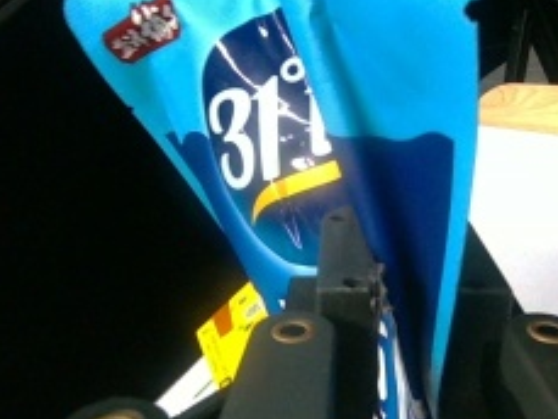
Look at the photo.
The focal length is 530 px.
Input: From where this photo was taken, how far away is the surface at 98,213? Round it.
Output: The depth is 1.05 m.
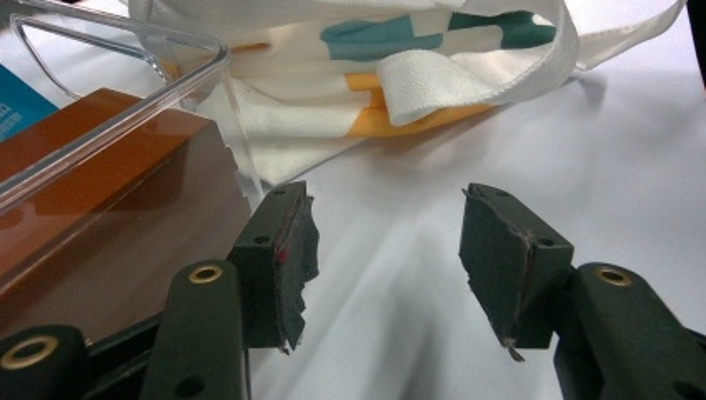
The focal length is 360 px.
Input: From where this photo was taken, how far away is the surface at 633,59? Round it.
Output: The depth is 0.25 m.
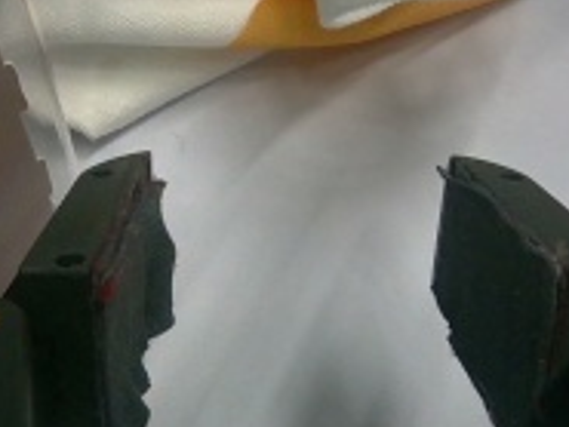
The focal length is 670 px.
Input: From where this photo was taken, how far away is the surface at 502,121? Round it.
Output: The depth is 0.17 m.
